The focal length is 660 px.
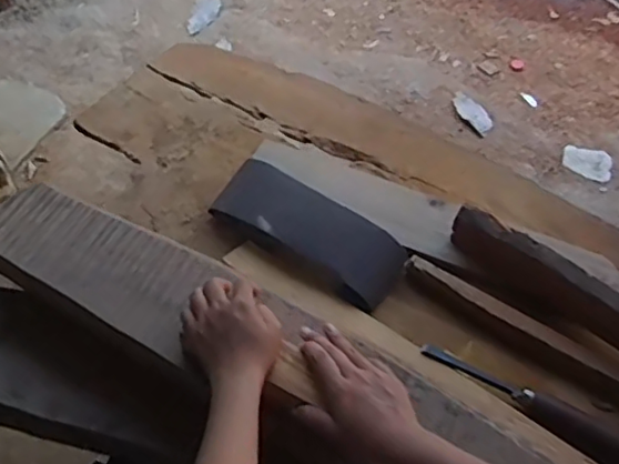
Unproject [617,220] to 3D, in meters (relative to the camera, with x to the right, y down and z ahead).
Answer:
(0.899, -0.034, 1.935)

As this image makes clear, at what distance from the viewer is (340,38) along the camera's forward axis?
235.8cm

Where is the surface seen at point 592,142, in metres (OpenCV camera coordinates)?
(0.878, -0.277, 2.054)

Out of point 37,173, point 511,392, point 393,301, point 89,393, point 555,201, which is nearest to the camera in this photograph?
point 89,393

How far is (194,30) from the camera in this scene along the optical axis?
2322 mm

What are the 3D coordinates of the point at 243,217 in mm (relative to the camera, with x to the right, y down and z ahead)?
(-90, -20, 900)

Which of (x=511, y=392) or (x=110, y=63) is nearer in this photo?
(x=511, y=392)

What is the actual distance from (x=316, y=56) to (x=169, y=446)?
6.028 ft

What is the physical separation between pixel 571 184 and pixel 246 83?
123.7 centimetres

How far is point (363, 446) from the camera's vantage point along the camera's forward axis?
22.66 inches

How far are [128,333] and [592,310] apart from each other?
55.1 centimetres

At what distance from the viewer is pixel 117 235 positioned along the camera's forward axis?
0.749 meters

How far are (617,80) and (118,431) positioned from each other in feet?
7.024

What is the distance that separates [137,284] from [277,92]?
49.9cm

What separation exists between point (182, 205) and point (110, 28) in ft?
5.106

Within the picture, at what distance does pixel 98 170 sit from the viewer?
1.910 metres

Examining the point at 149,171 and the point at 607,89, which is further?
the point at 607,89

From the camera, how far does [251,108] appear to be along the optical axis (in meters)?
1.095

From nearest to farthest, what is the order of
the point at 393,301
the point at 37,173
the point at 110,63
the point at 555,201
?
the point at 393,301 → the point at 555,201 → the point at 37,173 → the point at 110,63

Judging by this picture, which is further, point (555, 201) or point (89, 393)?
point (555, 201)

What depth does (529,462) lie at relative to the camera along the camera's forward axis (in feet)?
2.042

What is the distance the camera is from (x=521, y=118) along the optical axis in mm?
2139

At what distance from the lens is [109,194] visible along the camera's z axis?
1.890 meters
